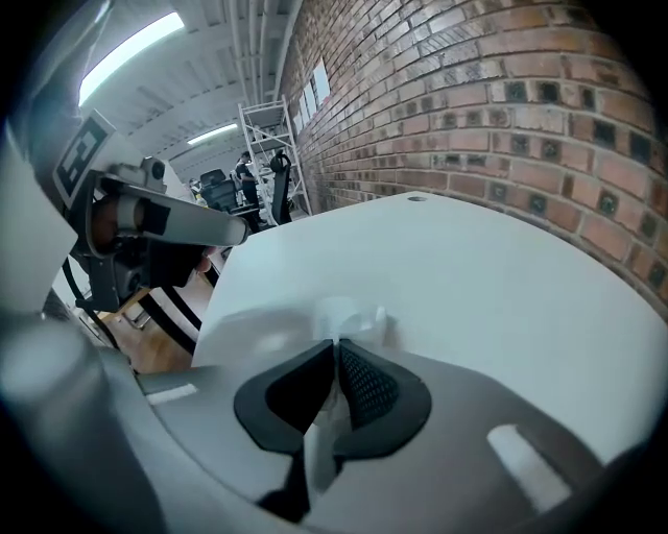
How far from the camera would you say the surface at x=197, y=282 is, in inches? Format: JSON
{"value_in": 74.0}
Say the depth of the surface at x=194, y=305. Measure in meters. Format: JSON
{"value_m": 1.470}
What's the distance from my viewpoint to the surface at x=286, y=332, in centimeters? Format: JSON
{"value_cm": 13.3}
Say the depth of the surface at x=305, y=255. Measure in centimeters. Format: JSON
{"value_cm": 24.4}
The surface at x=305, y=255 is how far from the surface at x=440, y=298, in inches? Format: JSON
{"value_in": 7.5}
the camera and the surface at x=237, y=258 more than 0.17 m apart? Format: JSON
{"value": true}
